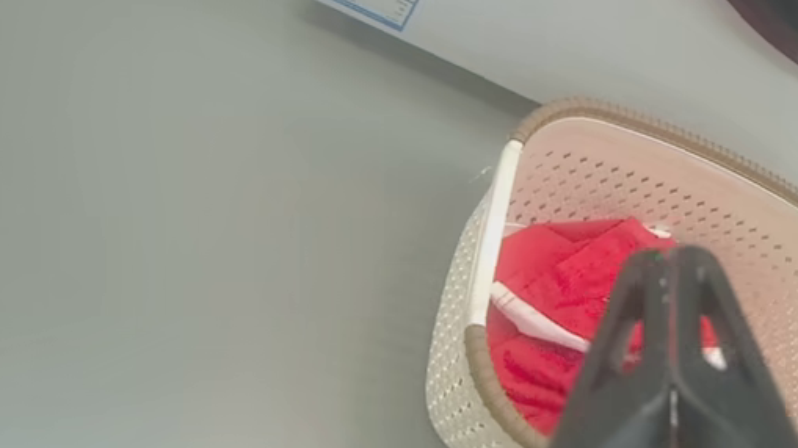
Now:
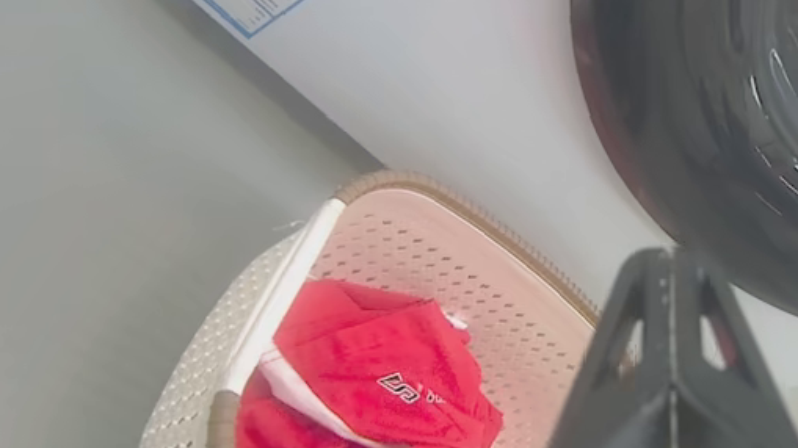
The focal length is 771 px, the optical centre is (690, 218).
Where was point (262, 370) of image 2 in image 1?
[502, 311]
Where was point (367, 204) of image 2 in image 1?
[543, 141]
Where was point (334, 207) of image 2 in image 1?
[513, 148]
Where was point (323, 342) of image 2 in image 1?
[548, 277]
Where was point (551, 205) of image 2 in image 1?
[713, 98]
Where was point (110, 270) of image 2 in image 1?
[357, 262]
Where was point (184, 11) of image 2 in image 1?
[342, 25]
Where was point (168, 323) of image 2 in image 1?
[417, 295]
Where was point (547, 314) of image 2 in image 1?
[741, 201]
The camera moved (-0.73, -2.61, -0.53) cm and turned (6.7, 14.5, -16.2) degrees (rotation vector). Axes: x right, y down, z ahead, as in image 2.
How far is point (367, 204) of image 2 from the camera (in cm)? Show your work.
Match in image 1: (543, 141)
Lens distortion: small
With the camera's turn undone = (543, 141) rotated by (-6.7, -14.5, 16.2) degrees = (348, 159)
Disparity in y = 159 - 204 = -45 px
Pixels from centre = 159 - 218 = -59 px
Depth = (focal length * move down - pixels from centre * move ahead) / disparity = (771 * (-2.61) - (-59) * (-0.53)) / (-45) = (-2012.31 - 31.27) / (-45) = -2043.58 / (-45) = 45.4 cm
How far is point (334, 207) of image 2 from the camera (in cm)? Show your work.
Match in image 1: (513, 148)
Lens distortion: small
With the camera's turn undone = (513, 148) rotated by (-6.7, -14.5, 16.2) degrees = (312, 156)
Disparity in y = 156 - 207 = -51 px
Pixels from centre = 156 - 218 = -62 px
Depth = (focal length * move down - pixels from centre * move ahead) / disparity = (771 * (-2.61) - (-62) * (-0.53)) / (-51) = (-2012.31 - 32.86) / (-51) = -2045.17 / (-51) = 40.1 cm
